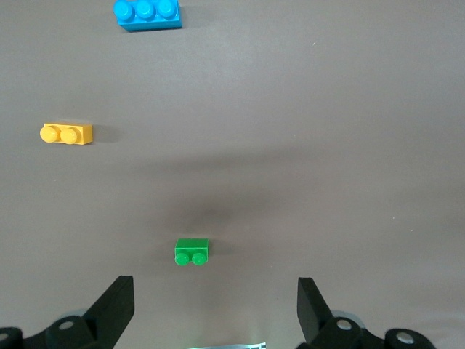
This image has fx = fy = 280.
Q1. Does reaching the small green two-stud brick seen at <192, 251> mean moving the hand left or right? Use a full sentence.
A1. To bring the tool in line with the small green two-stud brick seen at <192, 251>, nudge it left.

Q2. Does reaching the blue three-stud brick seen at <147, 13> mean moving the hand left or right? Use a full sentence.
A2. To bring the tool in line with the blue three-stud brick seen at <147, 13>, nudge it left.

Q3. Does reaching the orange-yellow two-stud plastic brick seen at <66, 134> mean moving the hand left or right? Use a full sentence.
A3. To bring the tool in line with the orange-yellow two-stud plastic brick seen at <66, 134>, nudge it left.

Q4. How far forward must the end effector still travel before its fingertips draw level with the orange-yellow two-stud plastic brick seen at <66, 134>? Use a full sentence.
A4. The approach depth from the fingertips to the orange-yellow two-stud plastic brick seen at <66, 134> is about 11.8in.

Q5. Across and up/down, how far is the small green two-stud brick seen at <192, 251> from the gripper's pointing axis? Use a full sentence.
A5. To center the small green two-stud brick seen at <192, 251> on the tool axis, the gripper moves 2.9in left and 4.5in down.

